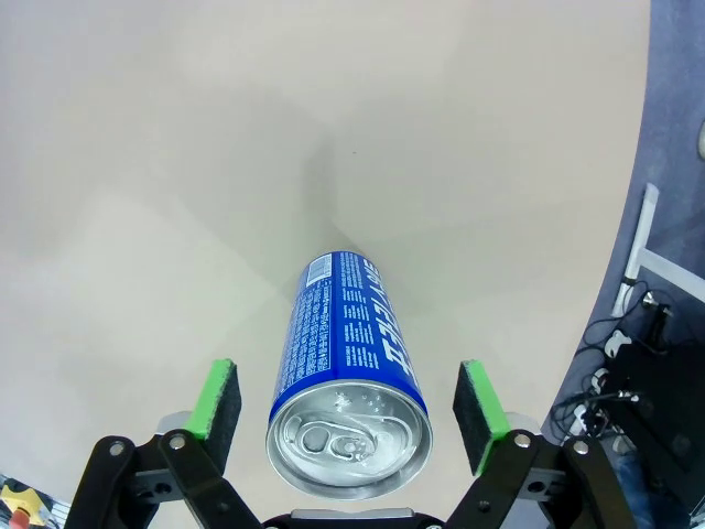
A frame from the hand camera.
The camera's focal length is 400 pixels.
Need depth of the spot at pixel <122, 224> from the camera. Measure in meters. 0.219 meters
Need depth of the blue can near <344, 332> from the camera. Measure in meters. 0.136 meters
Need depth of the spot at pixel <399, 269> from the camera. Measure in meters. 0.239 meters
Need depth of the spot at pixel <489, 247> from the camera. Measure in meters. 0.238 meters
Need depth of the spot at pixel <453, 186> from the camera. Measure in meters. 0.224 meters
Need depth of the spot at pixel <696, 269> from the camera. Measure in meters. 1.264 meters
